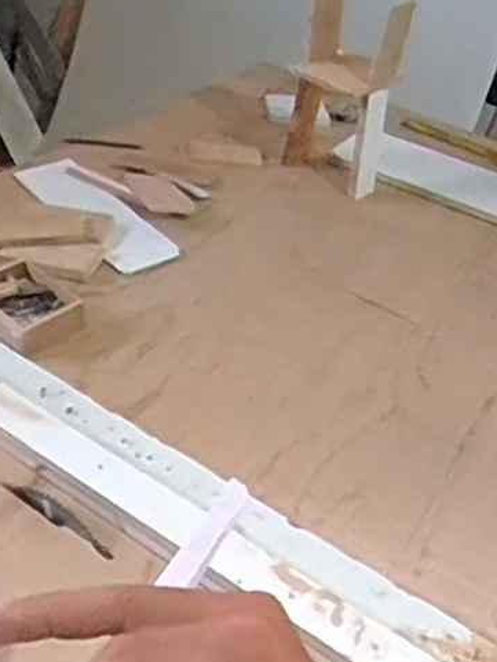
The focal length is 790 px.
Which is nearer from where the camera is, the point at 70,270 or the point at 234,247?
the point at 70,270

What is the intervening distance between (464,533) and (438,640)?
17.2cm

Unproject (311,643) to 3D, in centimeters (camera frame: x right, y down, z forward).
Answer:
(6.2, 30.7, 79.4)

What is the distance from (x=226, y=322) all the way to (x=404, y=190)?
507mm

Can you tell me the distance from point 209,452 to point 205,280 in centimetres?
36.5

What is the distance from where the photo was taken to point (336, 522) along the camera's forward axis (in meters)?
0.953

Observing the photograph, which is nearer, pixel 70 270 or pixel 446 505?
pixel 446 505

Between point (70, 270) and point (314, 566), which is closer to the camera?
point (314, 566)

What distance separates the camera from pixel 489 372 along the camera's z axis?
1166mm

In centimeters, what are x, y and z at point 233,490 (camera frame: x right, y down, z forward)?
(-1.7, 18.2, 91.6)

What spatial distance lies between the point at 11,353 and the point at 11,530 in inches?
10.68

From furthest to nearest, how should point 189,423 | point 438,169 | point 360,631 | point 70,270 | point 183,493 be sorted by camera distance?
point 438,169
point 70,270
point 189,423
point 183,493
point 360,631

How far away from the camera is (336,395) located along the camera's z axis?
1115 mm

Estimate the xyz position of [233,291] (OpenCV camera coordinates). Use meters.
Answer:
(-0.026, -0.068, 1.340)

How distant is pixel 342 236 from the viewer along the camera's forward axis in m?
1.424

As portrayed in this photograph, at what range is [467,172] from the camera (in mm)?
1679

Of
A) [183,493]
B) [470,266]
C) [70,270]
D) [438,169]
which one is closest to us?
[183,493]

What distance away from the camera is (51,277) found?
1.216 meters

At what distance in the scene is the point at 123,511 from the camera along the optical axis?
0.882 meters

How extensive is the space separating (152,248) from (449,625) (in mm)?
749

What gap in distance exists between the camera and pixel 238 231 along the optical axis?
1426mm

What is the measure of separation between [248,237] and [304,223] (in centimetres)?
11.1

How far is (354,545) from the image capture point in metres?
0.933
